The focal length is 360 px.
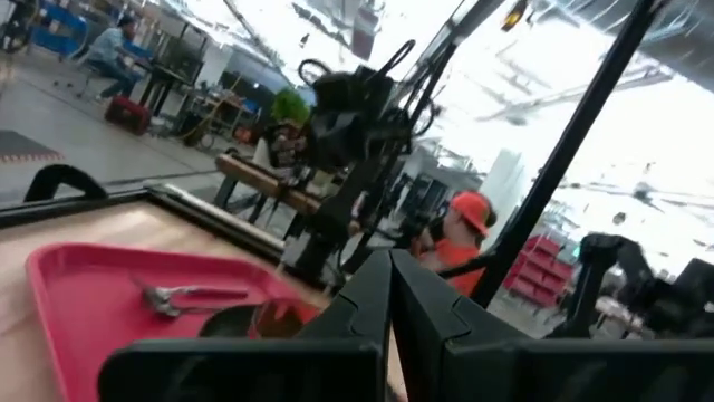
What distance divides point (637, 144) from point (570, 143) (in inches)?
159.40

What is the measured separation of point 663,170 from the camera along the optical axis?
3913mm

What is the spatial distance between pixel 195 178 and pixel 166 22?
2.165 m

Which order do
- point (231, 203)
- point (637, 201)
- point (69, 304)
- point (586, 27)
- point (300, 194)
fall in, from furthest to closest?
point (637, 201) > point (586, 27) > point (231, 203) > point (300, 194) > point (69, 304)

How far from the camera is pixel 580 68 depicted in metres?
3.478

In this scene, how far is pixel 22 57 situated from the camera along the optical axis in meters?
4.185

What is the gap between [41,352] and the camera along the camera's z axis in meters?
0.314

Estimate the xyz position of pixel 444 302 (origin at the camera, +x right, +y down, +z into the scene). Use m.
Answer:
(0.017, 0.019, 0.071)

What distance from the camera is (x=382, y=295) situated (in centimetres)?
7.4

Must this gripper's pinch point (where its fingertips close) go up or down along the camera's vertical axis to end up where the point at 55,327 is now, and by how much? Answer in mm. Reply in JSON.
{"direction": "down", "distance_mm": 99}

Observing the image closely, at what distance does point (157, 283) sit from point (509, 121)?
4.518 m

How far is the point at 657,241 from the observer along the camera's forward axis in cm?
397.5

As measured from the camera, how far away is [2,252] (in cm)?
40.2

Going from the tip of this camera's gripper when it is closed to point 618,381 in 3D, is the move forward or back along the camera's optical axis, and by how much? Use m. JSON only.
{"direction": "back", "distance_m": 0.073}

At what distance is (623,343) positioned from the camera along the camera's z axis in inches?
1.39

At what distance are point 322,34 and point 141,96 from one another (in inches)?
101.22

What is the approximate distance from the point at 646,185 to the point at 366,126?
4872 mm

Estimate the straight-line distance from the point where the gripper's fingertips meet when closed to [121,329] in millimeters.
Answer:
395

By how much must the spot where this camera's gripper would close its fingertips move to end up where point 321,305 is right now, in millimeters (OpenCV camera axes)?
(-83, 177, 589)

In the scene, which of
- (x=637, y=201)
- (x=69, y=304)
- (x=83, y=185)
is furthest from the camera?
(x=637, y=201)

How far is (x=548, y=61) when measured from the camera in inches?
141.03

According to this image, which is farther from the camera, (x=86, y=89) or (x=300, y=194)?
(x=86, y=89)

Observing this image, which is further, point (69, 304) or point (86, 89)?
point (86, 89)

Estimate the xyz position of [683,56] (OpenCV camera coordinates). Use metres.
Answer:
(2.127, -0.969, 2.351)

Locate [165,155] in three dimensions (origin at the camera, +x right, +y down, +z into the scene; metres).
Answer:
(-2.449, -0.609, 4.533)

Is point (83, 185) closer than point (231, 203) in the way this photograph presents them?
Yes

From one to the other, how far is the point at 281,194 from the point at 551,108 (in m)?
3.644
